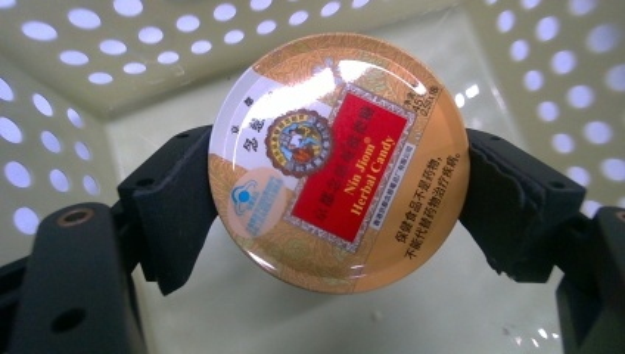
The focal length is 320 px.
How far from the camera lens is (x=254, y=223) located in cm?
7.6

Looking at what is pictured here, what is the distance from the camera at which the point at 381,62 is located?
79mm

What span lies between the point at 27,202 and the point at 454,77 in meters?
0.182

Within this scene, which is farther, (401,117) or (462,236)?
(462,236)

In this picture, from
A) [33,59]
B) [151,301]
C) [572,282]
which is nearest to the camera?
[572,282]

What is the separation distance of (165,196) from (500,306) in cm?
15.1

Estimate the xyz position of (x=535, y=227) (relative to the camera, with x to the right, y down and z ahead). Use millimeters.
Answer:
(46, 10, 65)

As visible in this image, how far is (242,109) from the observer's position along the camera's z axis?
78 millimetres

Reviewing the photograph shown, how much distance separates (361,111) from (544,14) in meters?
0.107

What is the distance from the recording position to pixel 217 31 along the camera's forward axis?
0.134 metres

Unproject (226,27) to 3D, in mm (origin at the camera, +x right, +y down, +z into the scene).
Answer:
(-36, -63, 133)

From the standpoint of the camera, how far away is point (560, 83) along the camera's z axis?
0.130 m

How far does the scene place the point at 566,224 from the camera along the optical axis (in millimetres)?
65

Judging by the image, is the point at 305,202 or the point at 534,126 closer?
the point at 305,202

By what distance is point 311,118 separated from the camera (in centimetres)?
7.7

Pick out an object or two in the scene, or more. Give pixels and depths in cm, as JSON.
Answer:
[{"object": "tin", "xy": [339, 161], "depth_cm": 7.7}]

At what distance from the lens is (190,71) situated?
15.0 cm

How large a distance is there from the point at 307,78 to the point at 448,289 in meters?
0.120
